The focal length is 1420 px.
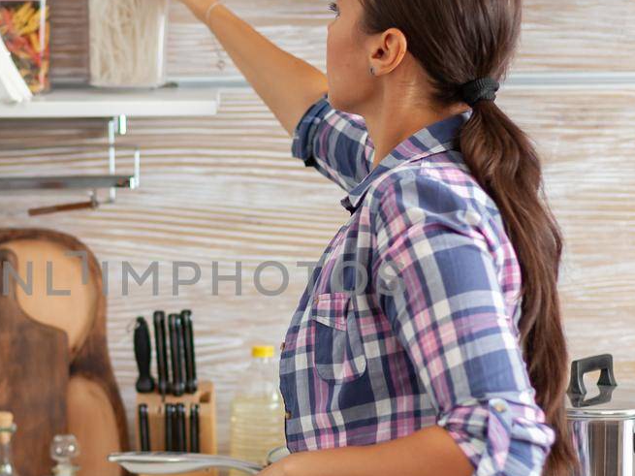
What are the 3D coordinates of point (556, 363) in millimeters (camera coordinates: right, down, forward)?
(243, 128, 1476)

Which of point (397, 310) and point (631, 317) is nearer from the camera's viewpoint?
point (397, 310)

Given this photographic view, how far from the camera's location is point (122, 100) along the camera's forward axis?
202cm

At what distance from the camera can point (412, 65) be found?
147 centimetres

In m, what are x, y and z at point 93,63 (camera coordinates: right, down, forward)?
(-0.33, -0.26, 2.11)

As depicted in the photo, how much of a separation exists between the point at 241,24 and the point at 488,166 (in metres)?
0.75

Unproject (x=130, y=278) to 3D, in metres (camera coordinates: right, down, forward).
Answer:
(-0.30, 0.07, 2.27)

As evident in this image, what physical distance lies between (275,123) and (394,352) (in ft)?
2.94

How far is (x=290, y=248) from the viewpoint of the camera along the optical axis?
2.29 meters

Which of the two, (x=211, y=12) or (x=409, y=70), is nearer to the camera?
(x=409, y=70)

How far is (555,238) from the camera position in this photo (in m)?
1.46

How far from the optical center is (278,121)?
215 cm

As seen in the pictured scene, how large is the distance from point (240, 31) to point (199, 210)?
346 millimetres

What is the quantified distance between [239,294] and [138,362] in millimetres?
209

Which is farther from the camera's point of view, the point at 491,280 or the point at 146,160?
the point at 146,160

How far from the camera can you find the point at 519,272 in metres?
1.40

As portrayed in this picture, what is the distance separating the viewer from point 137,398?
7.29 ft

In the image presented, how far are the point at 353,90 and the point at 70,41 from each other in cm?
82

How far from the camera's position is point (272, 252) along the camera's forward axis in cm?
229

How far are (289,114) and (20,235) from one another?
0.53 m

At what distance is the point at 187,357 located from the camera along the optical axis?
2.19m
